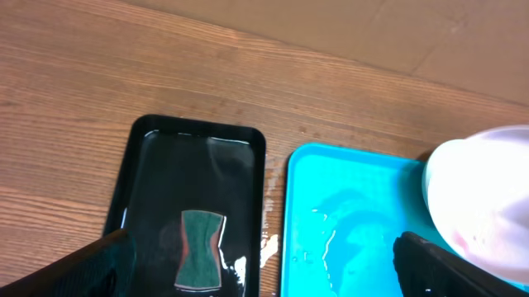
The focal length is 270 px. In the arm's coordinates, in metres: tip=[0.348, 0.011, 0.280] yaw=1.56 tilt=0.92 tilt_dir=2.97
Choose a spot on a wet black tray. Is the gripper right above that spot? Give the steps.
Wet black tray: pixel (135, 157)
Going straight down, the gripper lands at: (218, 267)
Error right in the image ≈ -0.128 m
Error up in the image ≈ 0.143 m
Image right, in the arm's axes = (cos(yaw), sin(yaw)) = (cos(1.56), sin(1.56)) = (0.011, 1.000)
Image up, in the arm's axes = (-sin(yaw), cos(yaw)) = (-1.000, 0.011)
Move = error right × image right + error up × image up = -0.128 × (0.011, 1.000) + 0.143 × (-1.000, 0.011) = (-0.144, -0.126) m
New position = tip + move = (0.348, 0.011) + (-0.144, -0.126) = (0.204, -0.115) m
Distance to move = √((-0.144)² + (-0.126)²) = 0.191 m
Lined up (within 0.02 m)? 0.191 ≥ 0.02, so no
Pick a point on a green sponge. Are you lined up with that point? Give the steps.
Green sponge: pixel (198, 261)
Going straight down, the gripper lands at: (218, 267)
Error right in the image ≈ -0.024 m
Error up in the image ≈ 0.006 m
Image right, in the arm's axes = (cos(yaw), sin(yaw)) = (cos(1.56), sin(1.56)) = (0.011, 1.000)
Image up, in the arm's axes = (-sin(yaw), cos(yaw)) = (-1.000, 0.011)
Move = error right × image right + error up × image up = -0.024 × (0.011, 1.000) + 0.006 × (-1.000, 0.011) = (-0.006, -0.024) m
New position = tip + move = (0.348, 0.011) + (-0.006, -0.024) = (0.342, -0.013) m
Distance to move = √((-0.006)² + (-0.024)²) = 0.025 m
Lined up (within 0.02 m)? 0.025 ≥ 0.02, so no
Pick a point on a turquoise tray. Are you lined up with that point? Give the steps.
Turquoise tray: pixel (347, 247)
Going straight down, the gripper lands at: (218, 267)
Error right in the image ≈ 0.187 m
Error up in the image ≈ 0.031 m
Image right, in the arm's axes = (cos(yaw), sin(yaw)) = (cos(1.56), sin(1.56)) = (0.011, 1.000)
Image up, in the arm's axes = (-sin(yaw), cos(yaw)) = (-1.000, 0.011)
Move = error right × image right + error up × image up = 0.187 × (0.011, 1.000) + 0.031 × (-1.000, 0.011) = (-0.029, 0.187) m
New position = tip + move = (0.348, 0.011) + (-0.029, 0.187) = (0.319, 0.198) m
Distance to move = √((-0.029)² + 0.187²) = 0.189 m
Lined up (within 0.02 m)? 0.189 ≥ 0.02, so no
